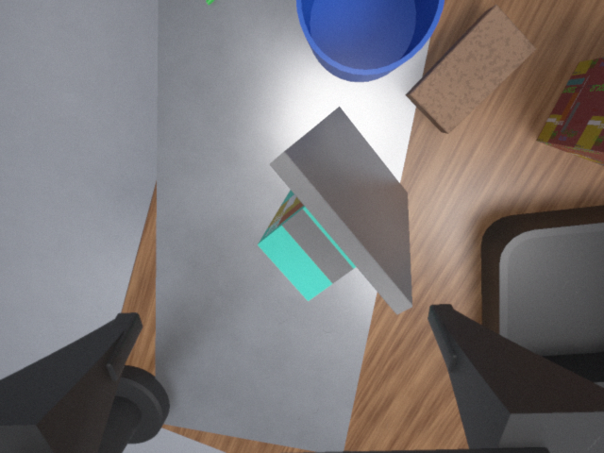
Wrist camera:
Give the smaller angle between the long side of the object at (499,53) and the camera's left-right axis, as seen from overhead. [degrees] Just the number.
47
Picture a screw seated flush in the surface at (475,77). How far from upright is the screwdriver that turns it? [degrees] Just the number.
0
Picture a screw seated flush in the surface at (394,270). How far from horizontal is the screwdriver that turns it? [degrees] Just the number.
11
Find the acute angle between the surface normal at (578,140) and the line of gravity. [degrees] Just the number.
90
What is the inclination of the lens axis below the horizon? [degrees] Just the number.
72
